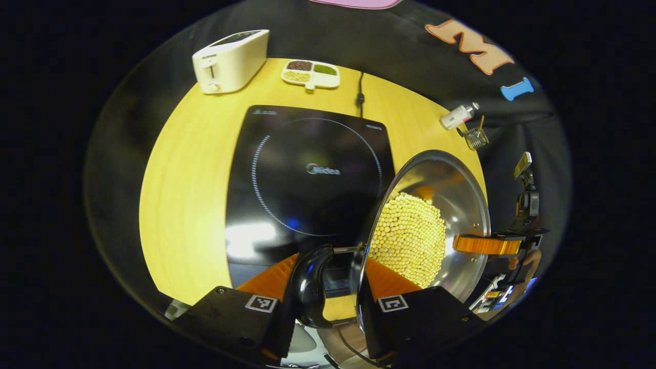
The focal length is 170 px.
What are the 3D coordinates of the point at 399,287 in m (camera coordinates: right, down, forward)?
(0.044, 0.071, 0.078)

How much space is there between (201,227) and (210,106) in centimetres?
28.5

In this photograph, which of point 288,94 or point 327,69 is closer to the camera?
point 288,94

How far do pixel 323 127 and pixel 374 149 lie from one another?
10.0 centimetres

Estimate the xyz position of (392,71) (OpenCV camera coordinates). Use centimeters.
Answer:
(22.2, -45.9, 40.2)

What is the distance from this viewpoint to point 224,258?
19.8 centimetres

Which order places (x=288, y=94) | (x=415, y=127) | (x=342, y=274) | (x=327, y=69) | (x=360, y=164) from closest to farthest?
(x=342, y=274)
(x=360, y=164)
(x=288, y=94)
(x=327, y=69)
(x=415, y=127)

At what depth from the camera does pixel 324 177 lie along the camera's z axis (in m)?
0.233

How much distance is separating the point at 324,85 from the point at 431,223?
1.357 ft

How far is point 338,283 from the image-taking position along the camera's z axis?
0.180 metres

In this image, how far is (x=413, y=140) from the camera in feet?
1.323

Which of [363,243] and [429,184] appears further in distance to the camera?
[429,184]

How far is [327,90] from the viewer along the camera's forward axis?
1.150ft

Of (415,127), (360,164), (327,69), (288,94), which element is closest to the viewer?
(360,164)

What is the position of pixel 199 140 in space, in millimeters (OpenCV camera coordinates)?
(-248, -102, 230)

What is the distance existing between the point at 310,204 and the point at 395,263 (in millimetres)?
145

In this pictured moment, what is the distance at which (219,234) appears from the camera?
207 mm

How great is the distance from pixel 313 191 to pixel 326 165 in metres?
0.049

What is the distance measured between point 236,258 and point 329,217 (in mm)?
142

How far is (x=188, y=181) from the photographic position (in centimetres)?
20.9

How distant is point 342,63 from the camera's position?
1.275ft

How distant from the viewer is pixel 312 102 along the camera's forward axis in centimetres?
32.7

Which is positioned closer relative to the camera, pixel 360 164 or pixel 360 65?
pixel 360 164
